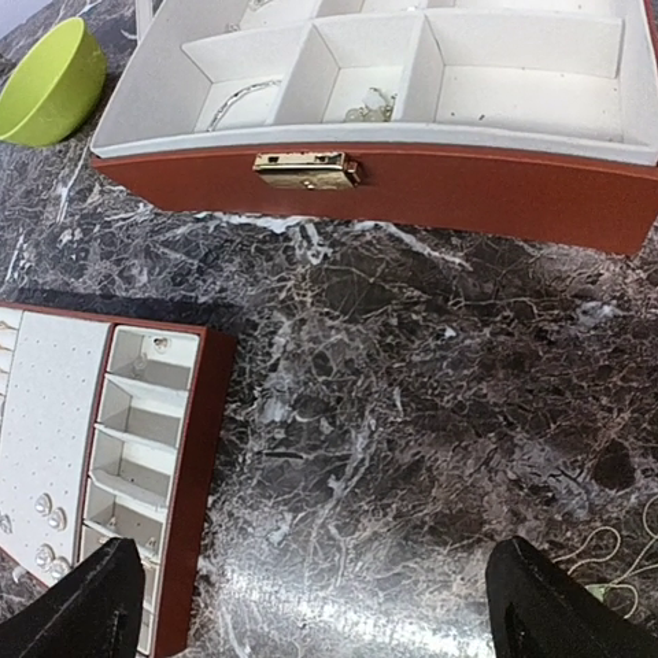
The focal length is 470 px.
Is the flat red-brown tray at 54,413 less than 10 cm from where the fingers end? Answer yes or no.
no
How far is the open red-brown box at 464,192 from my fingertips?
11.9 cm
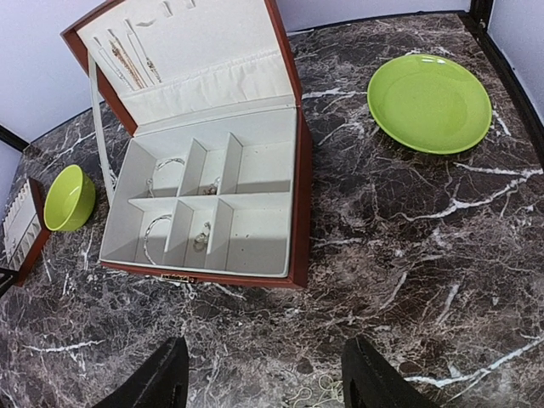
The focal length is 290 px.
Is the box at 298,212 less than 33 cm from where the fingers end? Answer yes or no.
yes
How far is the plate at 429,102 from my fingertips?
32.2 cm
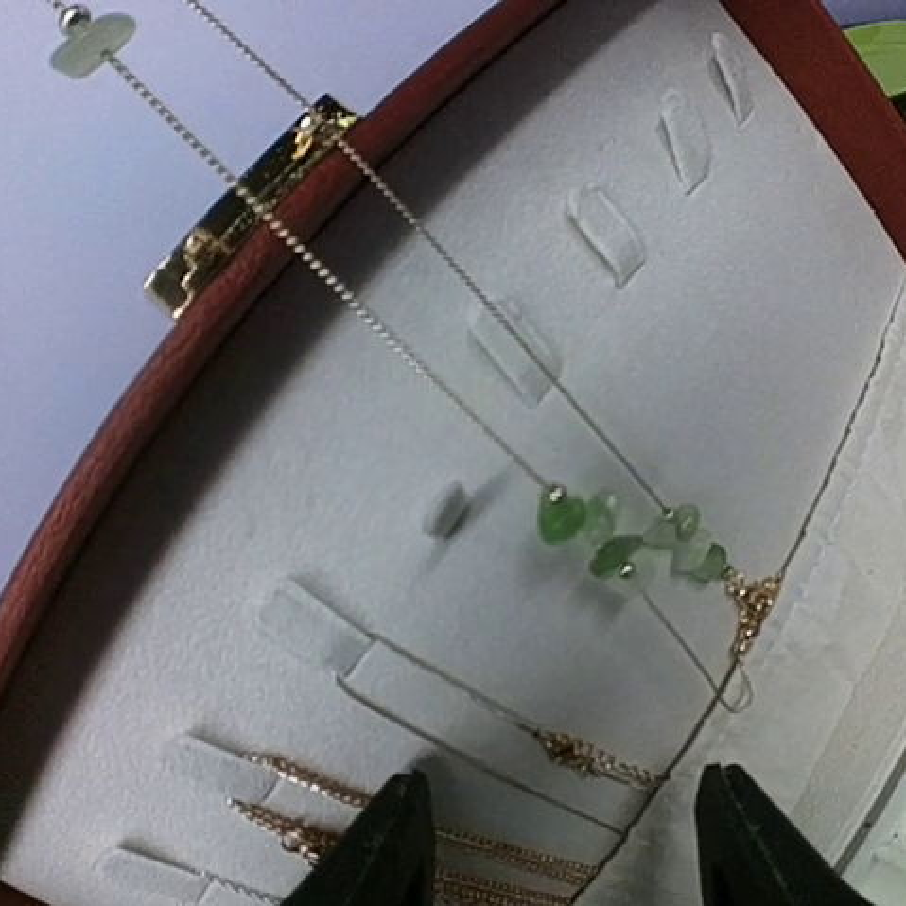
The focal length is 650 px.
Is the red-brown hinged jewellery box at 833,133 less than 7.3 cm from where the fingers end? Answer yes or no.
no
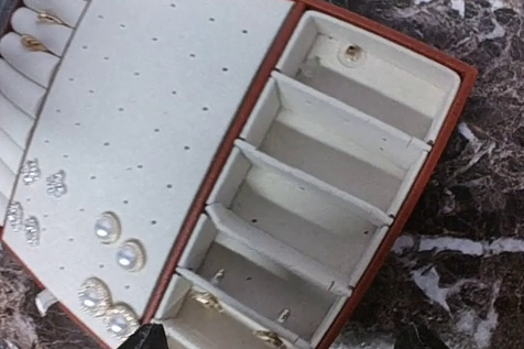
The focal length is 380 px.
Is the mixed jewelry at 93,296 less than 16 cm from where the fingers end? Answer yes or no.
yes
